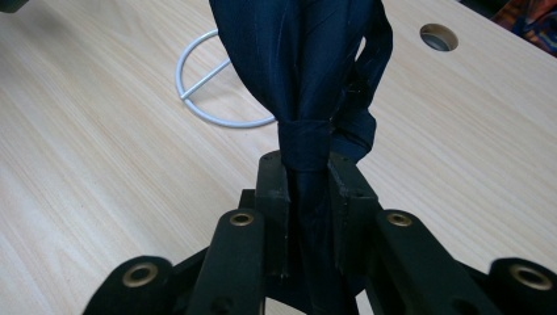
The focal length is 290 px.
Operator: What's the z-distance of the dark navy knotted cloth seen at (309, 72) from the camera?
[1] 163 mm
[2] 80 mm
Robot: [2] 80 mm
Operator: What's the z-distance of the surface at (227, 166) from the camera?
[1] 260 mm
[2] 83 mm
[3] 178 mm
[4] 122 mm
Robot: [1] 260 mm
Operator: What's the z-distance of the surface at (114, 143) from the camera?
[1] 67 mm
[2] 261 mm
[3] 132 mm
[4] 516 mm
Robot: [2] 261 mm
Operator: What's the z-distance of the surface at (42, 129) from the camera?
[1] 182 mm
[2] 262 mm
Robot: [2] 262 mm
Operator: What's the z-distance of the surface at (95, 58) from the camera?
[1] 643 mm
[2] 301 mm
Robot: [2] 301 mm
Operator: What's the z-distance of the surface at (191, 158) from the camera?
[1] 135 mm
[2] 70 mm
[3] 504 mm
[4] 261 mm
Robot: [4] 261 mm
